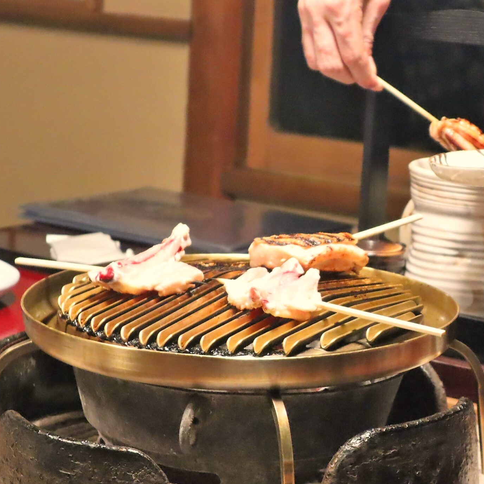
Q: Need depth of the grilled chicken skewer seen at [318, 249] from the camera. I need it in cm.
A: 108.5 centimetres
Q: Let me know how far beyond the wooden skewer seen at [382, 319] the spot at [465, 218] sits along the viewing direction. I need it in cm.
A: 33.9 centimetres
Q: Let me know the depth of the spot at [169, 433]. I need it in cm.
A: 100.5 centimetres
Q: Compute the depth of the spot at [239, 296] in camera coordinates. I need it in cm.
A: 101.4 centimetres
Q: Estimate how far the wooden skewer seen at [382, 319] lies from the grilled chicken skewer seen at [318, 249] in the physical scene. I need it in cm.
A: 12.6 centimetres
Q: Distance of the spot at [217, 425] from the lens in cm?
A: 99.2 centimetres
